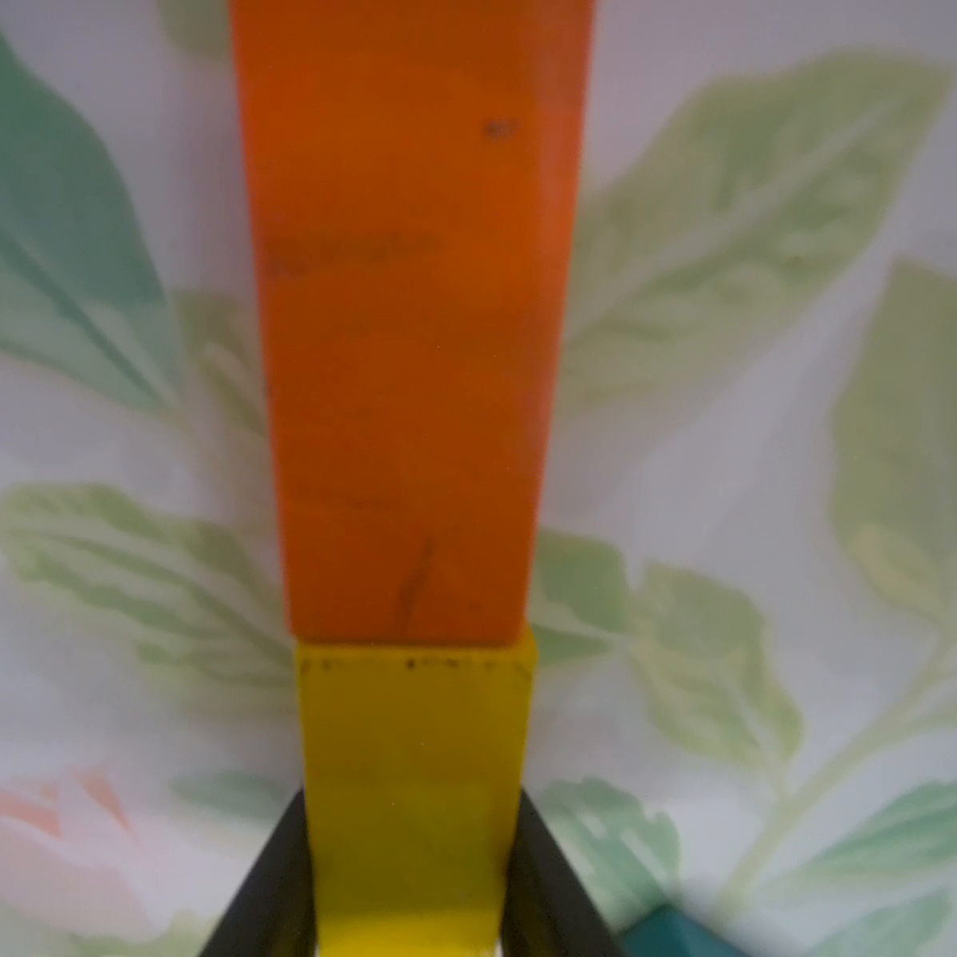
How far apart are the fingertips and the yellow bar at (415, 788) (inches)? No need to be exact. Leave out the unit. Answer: 1
